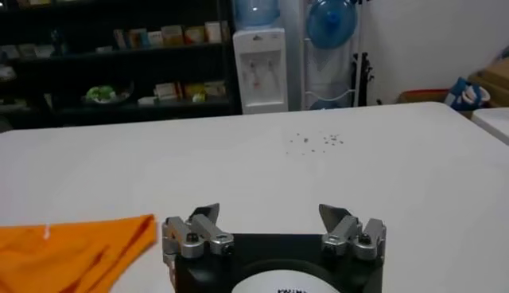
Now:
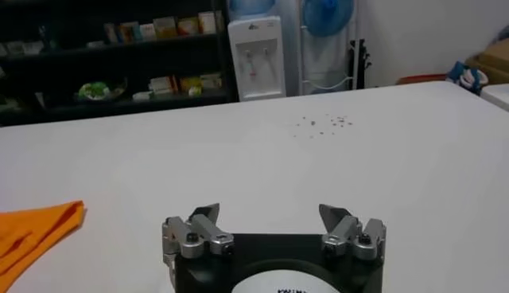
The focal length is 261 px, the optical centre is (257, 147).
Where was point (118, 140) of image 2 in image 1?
[119, 149]
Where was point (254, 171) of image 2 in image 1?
[247, 187]
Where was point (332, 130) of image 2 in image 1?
[325, 148]
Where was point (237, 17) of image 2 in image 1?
[242, 27]
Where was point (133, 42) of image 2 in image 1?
[140, 48]
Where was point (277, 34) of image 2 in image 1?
[281, 46]
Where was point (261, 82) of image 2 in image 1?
[263, 91]
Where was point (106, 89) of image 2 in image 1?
[112, 93]
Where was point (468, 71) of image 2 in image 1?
[470, 87]
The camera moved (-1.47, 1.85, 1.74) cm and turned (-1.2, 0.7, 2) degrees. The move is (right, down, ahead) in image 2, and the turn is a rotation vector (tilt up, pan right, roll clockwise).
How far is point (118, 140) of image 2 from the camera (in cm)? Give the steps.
In image 1: (119, 149)
Lens distortion: small
With the camera's turn undone = (119, 149) rotated by (1.2, -0.7, -2) degrees = (115, 148)
Parallax in y = 148 − 140 = 8 px, too small to triangulate
Estimated depth ≈ 56.2 cm
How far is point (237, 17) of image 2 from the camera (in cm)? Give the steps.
In image 1: (242, 27)
Lens distortion: small
With the camera's turn undone = (242, 27) rotated by (1.2, -0.7, -2) degrees = (234, 21)
Parallax in y = 21 − 17 = 4 px, too small to triangulate
Estimated depth ≈ 153.8 cm
